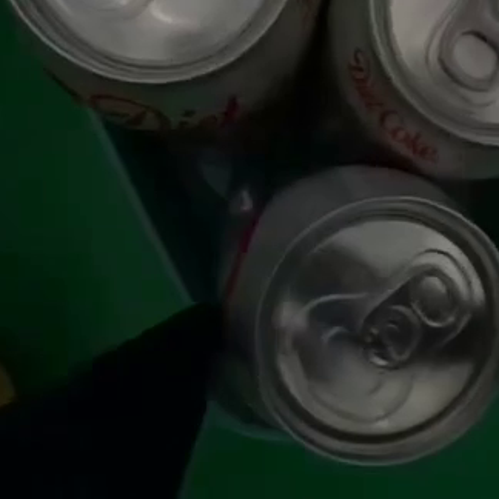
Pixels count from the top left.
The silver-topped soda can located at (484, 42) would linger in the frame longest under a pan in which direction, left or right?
right
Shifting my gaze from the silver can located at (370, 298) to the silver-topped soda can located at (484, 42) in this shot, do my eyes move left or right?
right
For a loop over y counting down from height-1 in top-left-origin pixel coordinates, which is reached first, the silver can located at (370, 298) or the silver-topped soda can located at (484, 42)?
the silver can
